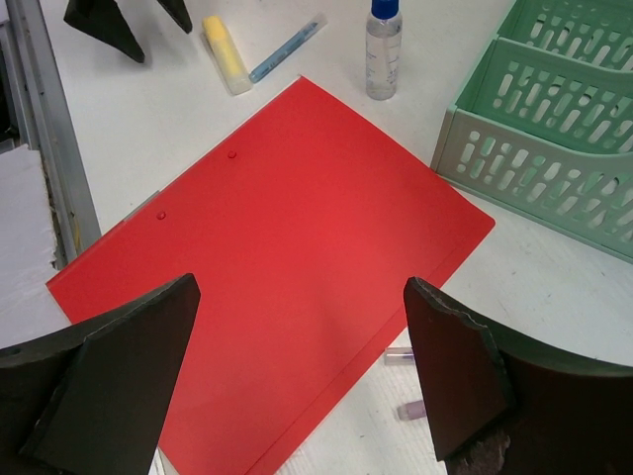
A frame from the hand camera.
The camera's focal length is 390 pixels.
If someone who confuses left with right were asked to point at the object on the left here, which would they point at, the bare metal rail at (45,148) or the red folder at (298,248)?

the red folder

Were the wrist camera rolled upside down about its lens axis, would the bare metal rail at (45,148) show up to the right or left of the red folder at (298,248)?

right

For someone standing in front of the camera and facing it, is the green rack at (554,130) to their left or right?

left

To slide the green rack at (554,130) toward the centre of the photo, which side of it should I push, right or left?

right

